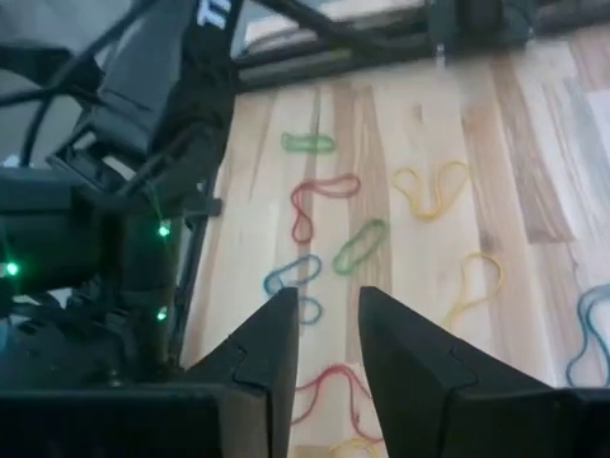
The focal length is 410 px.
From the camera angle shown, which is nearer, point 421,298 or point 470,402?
point 470,402

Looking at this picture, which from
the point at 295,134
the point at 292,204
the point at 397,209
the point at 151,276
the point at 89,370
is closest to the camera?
the point at 89,370

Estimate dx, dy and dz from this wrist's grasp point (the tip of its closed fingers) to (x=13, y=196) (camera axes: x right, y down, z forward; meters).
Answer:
(-0.148, -0.035, 0.084)

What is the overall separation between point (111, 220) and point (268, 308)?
0.176 metres

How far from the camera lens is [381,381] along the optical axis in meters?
0.088

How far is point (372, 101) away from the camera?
0.556 meters

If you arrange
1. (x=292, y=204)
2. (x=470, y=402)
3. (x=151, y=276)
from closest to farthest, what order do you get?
(x=470, y=402) < (x=151, y=276) < (x=292, y=204)

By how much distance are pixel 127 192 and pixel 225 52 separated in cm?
10.2

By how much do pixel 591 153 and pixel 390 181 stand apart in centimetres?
20.4

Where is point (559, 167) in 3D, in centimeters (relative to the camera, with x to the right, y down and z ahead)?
(26.4, -6.4, 43.6)

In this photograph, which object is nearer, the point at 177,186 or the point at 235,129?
the point at 177,186

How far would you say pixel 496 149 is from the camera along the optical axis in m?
0.467

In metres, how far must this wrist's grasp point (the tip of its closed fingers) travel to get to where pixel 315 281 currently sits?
0.343

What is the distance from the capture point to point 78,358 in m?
0.228

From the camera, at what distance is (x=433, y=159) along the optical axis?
1.587 ft

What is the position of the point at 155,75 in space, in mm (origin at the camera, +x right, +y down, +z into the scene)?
(-82, -84, 223)

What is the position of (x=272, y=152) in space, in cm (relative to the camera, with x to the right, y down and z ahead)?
(-4.5, -10.5, 56.2)

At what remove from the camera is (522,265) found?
0.399 metres

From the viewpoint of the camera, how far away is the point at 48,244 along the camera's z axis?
207 mm

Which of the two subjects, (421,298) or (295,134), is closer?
(421,298)

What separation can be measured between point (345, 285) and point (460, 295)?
114 mm

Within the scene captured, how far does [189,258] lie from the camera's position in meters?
0.513

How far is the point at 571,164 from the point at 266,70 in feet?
1.402

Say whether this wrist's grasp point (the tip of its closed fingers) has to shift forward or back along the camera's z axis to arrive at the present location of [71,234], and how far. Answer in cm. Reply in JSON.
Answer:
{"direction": "forward", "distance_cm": 10.7}

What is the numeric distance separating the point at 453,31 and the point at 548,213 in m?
0.272

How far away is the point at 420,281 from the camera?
41.9 centimetres

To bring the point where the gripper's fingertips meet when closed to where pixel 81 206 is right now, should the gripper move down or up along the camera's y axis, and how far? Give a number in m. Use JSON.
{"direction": "up", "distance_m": 0.032}
